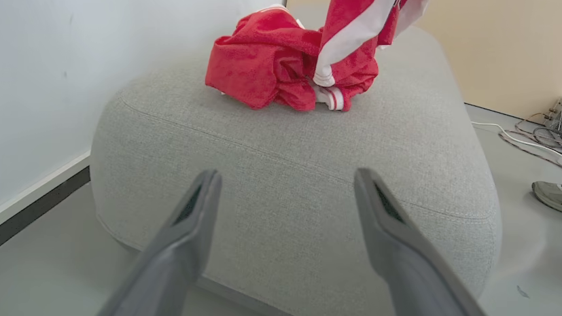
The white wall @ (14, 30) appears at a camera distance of 48.5 cm.
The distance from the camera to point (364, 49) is 39.9 cm.
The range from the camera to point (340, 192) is 37.8 cm.
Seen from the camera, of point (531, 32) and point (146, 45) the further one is point (531, 32).
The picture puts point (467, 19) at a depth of 142.4 cm.
